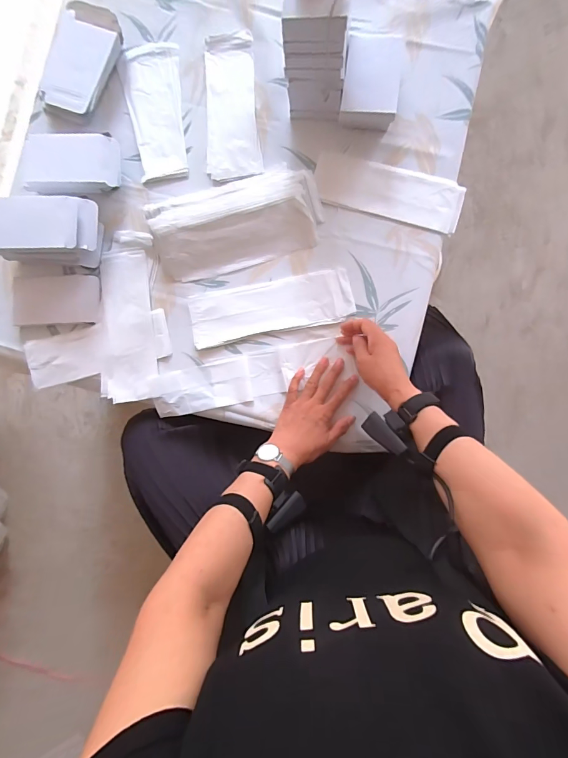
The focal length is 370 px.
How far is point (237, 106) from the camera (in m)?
0.66
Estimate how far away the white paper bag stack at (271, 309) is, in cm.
63.0
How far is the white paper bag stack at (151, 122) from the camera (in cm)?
68.2
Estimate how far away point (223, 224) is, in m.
0.62
